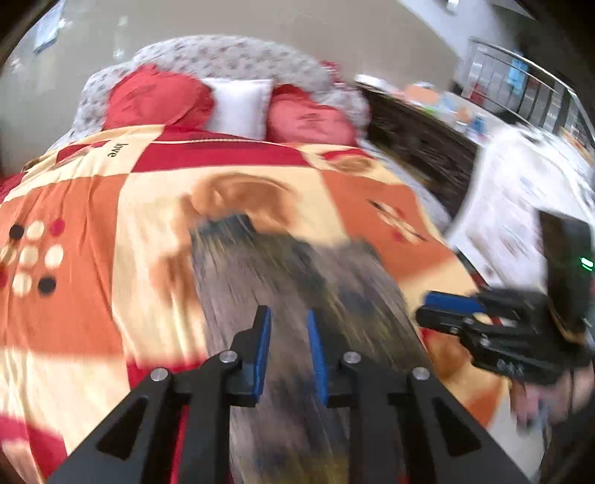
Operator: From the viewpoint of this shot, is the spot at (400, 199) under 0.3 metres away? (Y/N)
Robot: N
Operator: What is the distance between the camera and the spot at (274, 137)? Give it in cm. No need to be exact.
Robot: Looks like 77 centimetres.
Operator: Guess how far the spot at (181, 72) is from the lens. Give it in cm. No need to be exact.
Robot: Somewhere near 58 centimetres.
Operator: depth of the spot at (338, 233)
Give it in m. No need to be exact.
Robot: Roughly 0.31 metres from the viewpoint.
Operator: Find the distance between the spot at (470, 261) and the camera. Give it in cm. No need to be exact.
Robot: Maybe 55 centimetres.
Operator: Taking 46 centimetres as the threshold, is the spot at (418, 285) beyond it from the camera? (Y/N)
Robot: N
